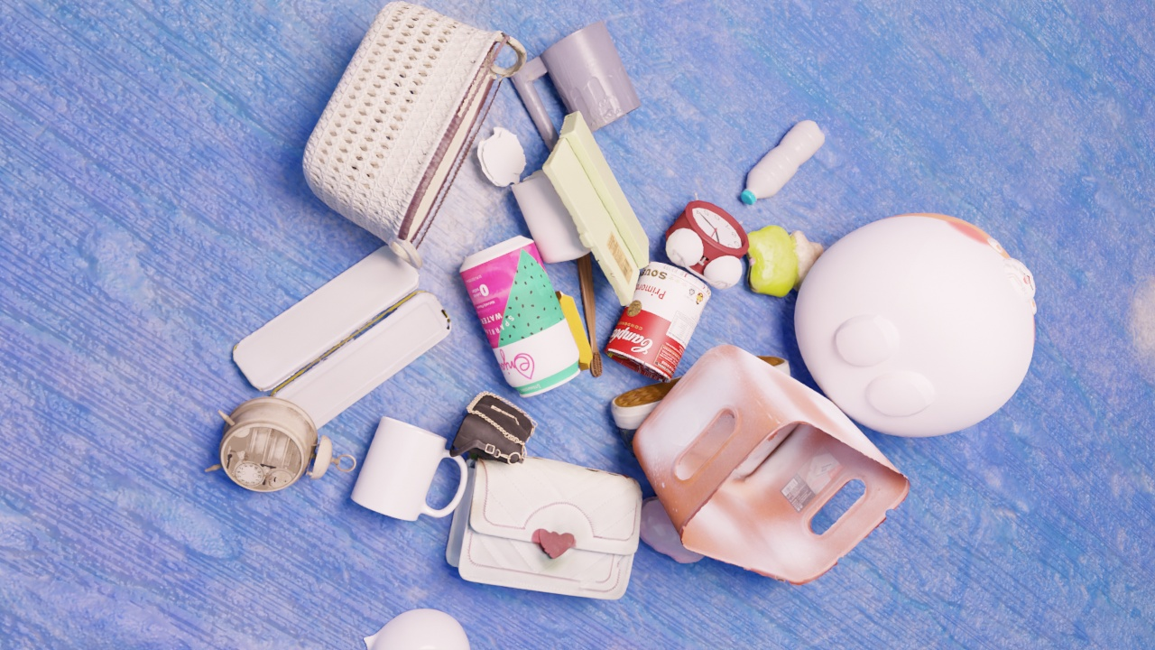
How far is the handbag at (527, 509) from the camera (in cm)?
92.3
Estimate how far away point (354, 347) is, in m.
0.865
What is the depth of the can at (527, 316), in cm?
92.0
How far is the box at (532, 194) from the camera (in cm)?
92.9
